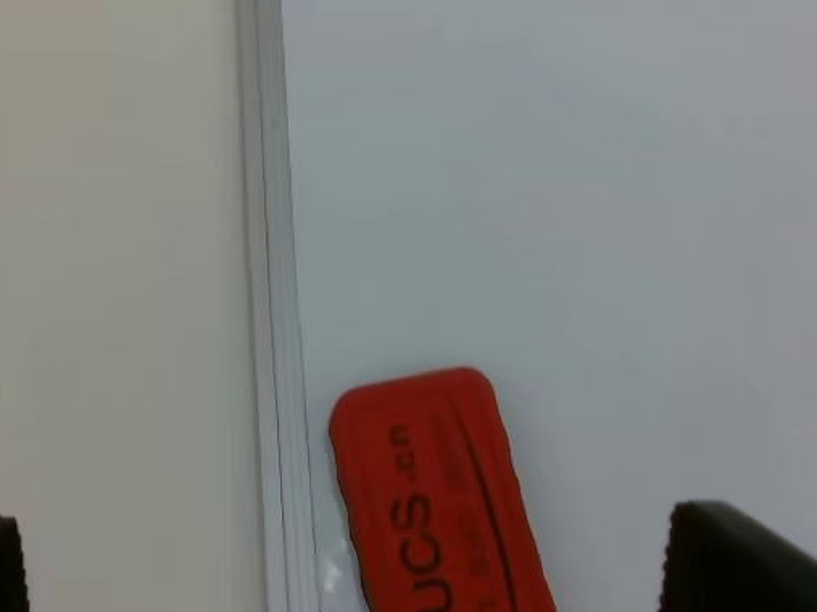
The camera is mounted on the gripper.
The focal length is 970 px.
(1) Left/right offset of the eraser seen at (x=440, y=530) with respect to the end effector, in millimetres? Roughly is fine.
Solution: right: 35
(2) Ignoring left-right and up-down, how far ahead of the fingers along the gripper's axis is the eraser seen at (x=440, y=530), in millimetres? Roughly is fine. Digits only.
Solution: 153
